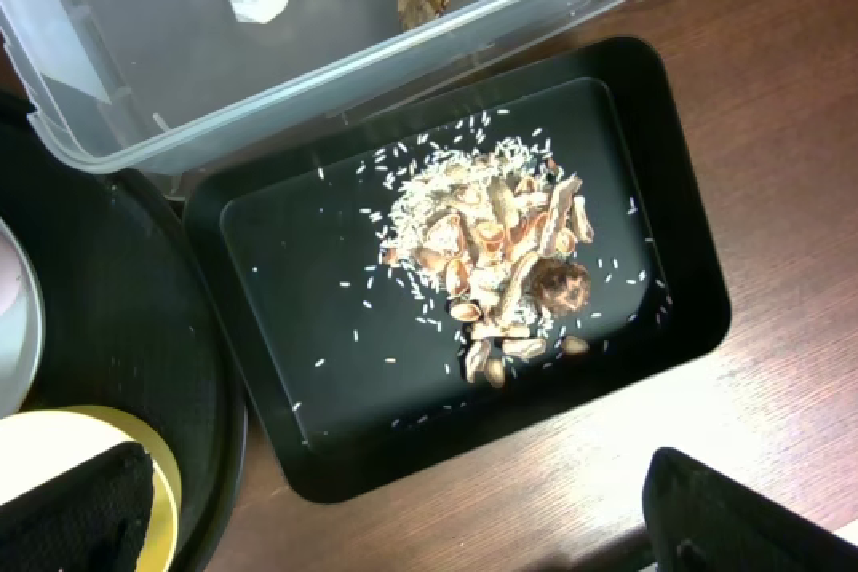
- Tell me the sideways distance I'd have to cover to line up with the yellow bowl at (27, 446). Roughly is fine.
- 0.18 metres to the left
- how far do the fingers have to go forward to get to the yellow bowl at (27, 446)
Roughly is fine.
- about 0.13 metres
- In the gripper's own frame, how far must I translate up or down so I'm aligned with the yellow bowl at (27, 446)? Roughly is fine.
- 0.11 metres down
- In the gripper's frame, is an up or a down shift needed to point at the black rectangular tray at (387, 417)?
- down
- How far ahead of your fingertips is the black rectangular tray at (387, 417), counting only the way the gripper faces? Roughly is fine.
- about 0.19 metres
